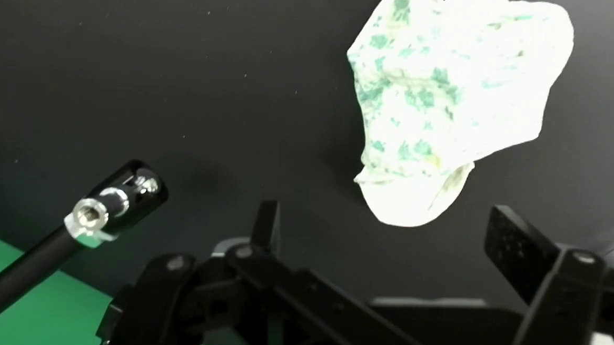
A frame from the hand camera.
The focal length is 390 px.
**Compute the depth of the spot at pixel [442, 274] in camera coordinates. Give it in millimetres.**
Looks like 381 mm.

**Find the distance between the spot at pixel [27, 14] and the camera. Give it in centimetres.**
Roughly 34.5 cm from the viewpoint.

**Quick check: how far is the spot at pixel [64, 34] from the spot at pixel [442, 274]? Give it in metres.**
Roughly 0.416 m.

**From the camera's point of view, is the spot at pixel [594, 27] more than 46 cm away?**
Nope.

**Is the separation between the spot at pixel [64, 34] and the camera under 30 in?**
Yep.

